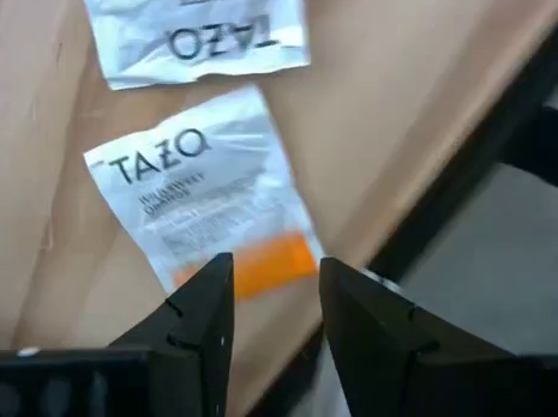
[request] Which direction and how far sideways to align the fingertips with the black frame rail near (484, 128) (centimetres)? Leave out the unit. Positive means left.
[reply] -7.7
[request] The black frame rail near (484, 128) — depth (centimetres)? Leave out the unit.
[reply] 14.2
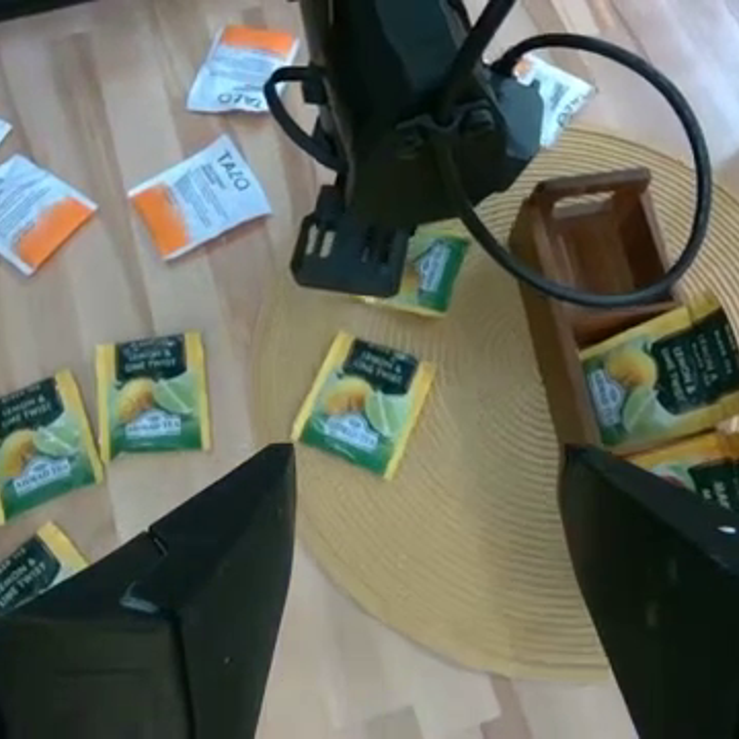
[request] Which direction and how far sideways to align the fingertips with the brown tray near (608, 245) (centimetres)? Leave out the unit. Use signs: + is left.
[reply] -12.9
[request] The brown tray near (608, 245) — depth (centimetres)? Leave out the unit.
[reply] 40.8
